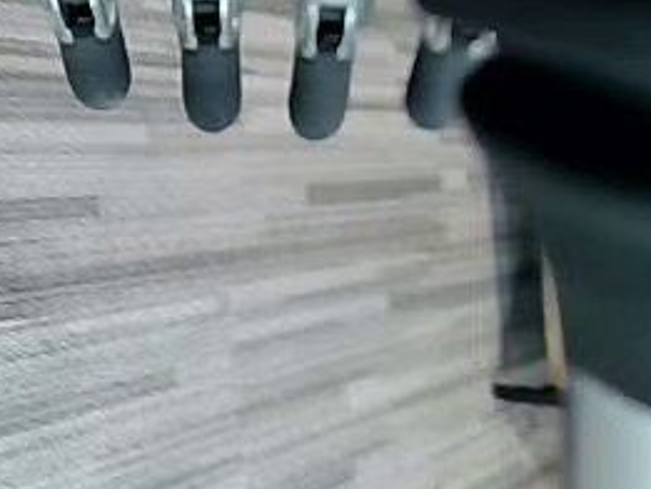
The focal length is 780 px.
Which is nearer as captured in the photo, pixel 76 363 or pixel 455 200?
pixel 76 363

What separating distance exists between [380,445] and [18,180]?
1.938 ft

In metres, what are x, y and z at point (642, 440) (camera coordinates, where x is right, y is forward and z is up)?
(0.036, 0.089, -0.023)

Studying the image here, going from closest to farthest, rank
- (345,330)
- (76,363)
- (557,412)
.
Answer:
(76,363) → (345,330) → (557,412)

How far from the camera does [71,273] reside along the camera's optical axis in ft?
2.387

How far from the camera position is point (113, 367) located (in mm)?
760

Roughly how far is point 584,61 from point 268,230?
0.839m

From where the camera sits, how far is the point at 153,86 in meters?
0.789

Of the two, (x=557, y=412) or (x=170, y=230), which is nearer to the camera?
(x=170, y=230)

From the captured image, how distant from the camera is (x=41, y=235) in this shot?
0.707 m

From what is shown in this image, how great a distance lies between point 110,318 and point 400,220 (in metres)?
0.457

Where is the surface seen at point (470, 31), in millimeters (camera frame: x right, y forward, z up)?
(15, 80, 22)

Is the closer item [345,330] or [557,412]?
[345,330]

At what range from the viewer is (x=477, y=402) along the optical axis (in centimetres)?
120.5

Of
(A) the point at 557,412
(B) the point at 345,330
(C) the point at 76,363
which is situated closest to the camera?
(C) the point at 76,363

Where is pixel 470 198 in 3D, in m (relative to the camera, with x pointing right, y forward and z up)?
(0.224, 1.197, 0.071)

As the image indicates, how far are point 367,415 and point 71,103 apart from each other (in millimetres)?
548

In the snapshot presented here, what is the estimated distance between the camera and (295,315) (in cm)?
92.6

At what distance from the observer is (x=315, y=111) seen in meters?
0.154

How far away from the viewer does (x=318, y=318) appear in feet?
3.128

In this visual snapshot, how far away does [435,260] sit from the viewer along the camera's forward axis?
1130 mm

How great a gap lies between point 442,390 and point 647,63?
3.649ft

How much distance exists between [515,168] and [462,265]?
1116 mm
